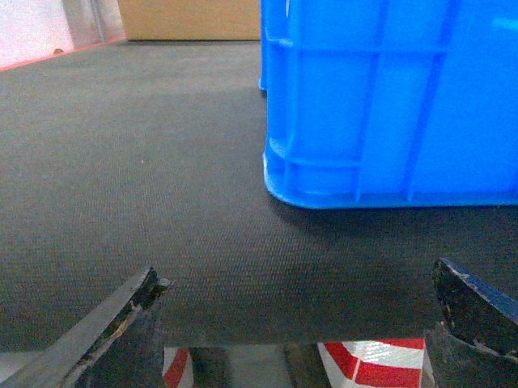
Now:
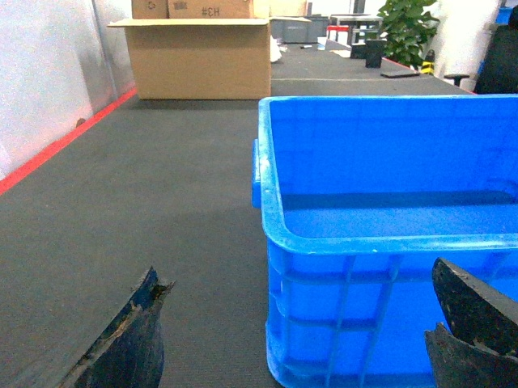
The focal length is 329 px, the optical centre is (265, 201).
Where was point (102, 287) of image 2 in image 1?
[48, 137]
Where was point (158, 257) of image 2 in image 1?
[126, 118]
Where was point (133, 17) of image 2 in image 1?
out of view
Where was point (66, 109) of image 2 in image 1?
[40, 29]
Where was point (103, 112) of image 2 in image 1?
[84, 47]
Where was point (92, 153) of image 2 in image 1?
[65, 65]
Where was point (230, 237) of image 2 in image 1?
[219, 106]
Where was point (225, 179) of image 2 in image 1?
[216, 77]
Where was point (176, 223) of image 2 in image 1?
[153, 99]
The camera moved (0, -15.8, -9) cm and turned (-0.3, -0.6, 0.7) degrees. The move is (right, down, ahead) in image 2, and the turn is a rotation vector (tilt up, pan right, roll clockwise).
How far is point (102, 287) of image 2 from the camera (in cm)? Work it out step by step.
Same point in image 1: (48, 137)
Lens distortion: small
Without the rotation = (48, 137) rotated by (0.3, 0.6, -0.7) degrees = (52, 138)
Disparity in y = 138 − 287 = -149 px
Pixels from centre = 138 − 201 = -63 px
Depth = (focal length × move down − pixels from centre × move ahead) ÷ disparity = (329 × (-15.8) − (-63) × (-9)) ÷ (-149) = (-5198.2 − 567) ÷ (-149) = -5765.2 ÷ (-149) = 38.7 cm
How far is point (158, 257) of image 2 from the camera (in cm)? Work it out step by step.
Same point in image 1: (126, 118)
Lens distortion: small
Without the rotation = (126, 118) rotated by (0.3, 0.6, -0.7) degrees = (129, 118)
Disparity in y = 118 − 257 = -139 px
Pixels from centre = 118 − 201 = -83 px
Depth = (focal length × move down − pixels from centre × move ahead) ÷ disparity = (329 × (-15.8) − (-83) × (-9)) ÷ (-139) = (-5198.2 − 747) ÷ (-139) = -5945.2 ÷ (-139) = 42.8 cm
